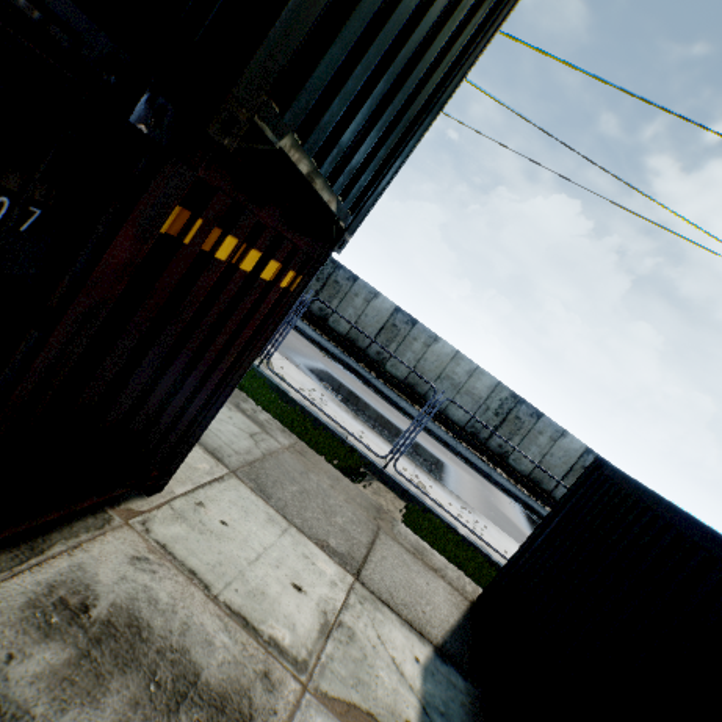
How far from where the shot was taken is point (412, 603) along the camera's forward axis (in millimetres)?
6500

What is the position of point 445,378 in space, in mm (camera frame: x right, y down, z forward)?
(4091, 861, 24177)

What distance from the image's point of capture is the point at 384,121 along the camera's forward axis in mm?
3808

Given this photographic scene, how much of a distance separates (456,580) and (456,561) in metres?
0.88

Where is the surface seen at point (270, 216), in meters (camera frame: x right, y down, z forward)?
(-0.61, -0.97, 3.40)

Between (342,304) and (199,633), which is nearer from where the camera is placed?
(199,633)

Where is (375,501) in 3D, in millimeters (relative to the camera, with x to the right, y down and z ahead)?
(258, 2542, 8956)

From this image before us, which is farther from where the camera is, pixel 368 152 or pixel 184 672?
pixel 368 152

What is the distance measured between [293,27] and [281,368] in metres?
11.1

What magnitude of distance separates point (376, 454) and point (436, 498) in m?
1.81

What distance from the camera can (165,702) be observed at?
3164mm

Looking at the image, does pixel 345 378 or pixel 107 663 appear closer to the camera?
pixel 107 663

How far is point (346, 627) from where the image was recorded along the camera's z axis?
5.12 metres

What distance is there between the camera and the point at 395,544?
786 cm

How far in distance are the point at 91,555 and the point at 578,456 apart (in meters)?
22.9

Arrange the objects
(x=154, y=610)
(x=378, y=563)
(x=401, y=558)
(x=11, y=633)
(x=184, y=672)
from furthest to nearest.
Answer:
1. (x=401, y=558)
2. (x=378, y=563)
3. (x=154, y=610)
4. (x=184, y=672)
5. (x=11, y=633)

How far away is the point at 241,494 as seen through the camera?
6117 mm

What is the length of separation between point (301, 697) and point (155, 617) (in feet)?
4.32

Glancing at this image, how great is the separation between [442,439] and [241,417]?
14.2 metres

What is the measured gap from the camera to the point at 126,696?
304 centimetres

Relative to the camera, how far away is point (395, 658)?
5.19 metres

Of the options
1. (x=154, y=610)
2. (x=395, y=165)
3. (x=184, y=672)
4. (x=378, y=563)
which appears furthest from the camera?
(x=378, y=563)

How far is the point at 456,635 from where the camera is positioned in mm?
6530
